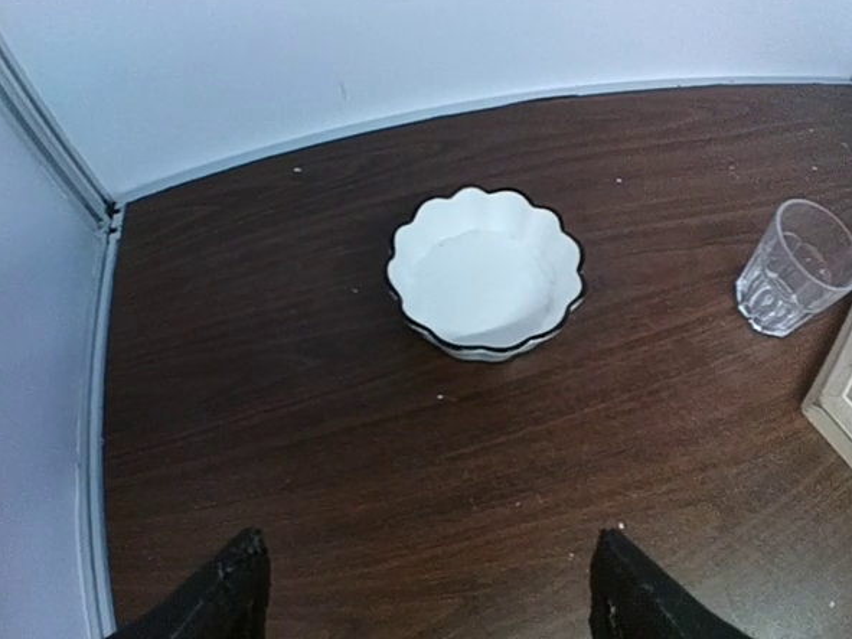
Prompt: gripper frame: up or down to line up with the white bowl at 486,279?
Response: down

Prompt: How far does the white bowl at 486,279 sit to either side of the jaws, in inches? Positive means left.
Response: -1.6

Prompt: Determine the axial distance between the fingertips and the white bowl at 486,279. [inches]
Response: 11.1

